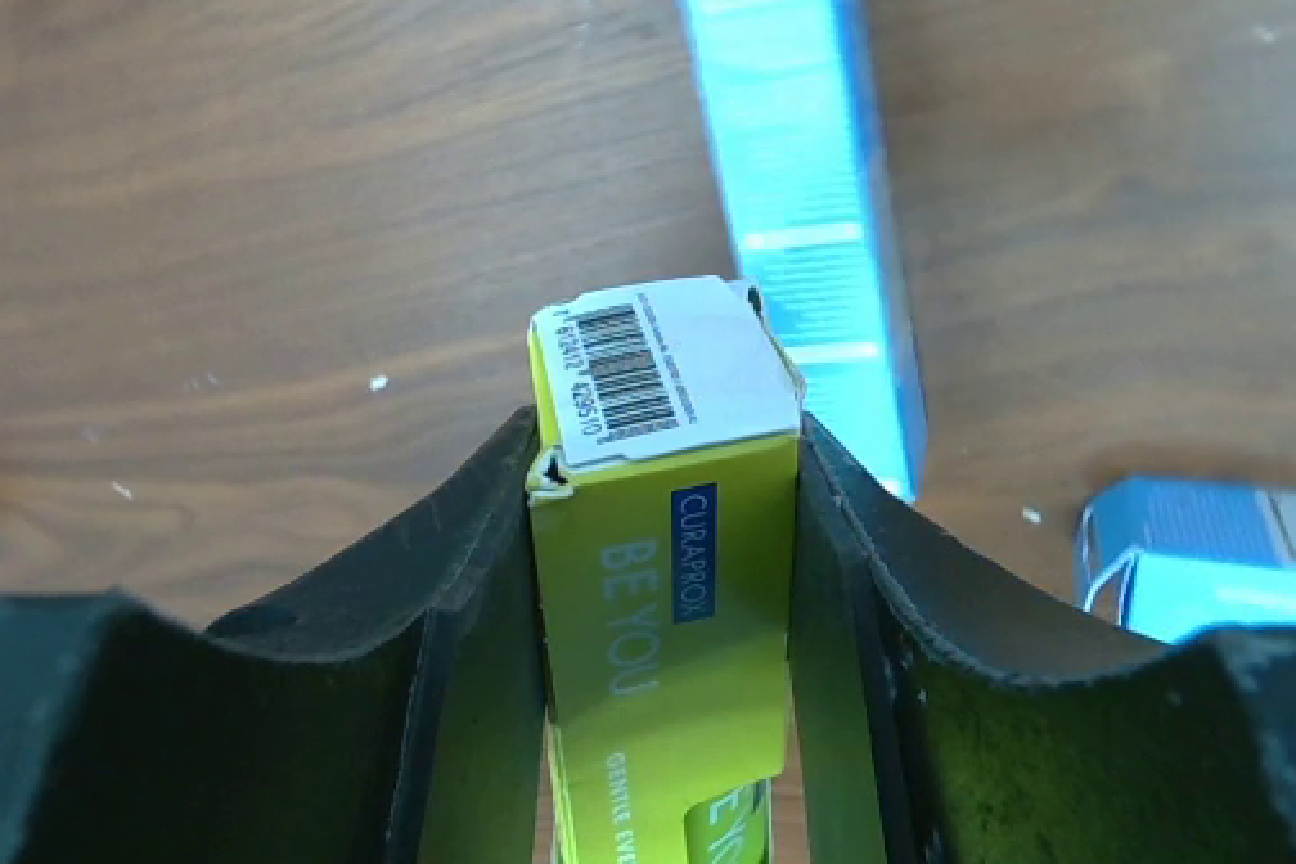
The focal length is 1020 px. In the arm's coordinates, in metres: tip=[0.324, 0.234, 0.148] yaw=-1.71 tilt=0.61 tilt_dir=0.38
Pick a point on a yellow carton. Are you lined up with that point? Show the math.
Yellow carton: at (669, 397)
Spot straight below the gripper: (815, 250)
Offset right in the picture ≈ 0.007 m, after correcting for the viewing angle (in raw pixels, the point is left of the landing spot)
Offset up in the picture ≈ 0.016 m, after correcting for the viewing angle (in raw pixels, the point is below the landing spot)
Picture right, in the arm's axes = (cos(yaw), sin(yaw)) = (cos(-1.71), sin(-1.71)) = (-0.139, -0.990)
Picture up, in the arm's axes = (-sin(yaw), cos(yaw)) = (0.990, -0.139)
Move = offset right · picture right + offset up · picture up = 0.007 · (-0.139, -0.990) + 0.016 · (0.990, -0.139) = (0.015, -0.009) m
New position = tip + move = (0.324, 0.234) + (0.015, -0.009) = (0.339, 0.225) m
Distance to move = √(0.015² + (-0.009)²) = 0.017 m
Lined up (within 0.02 m)? 0.017 < 0.02, so yes
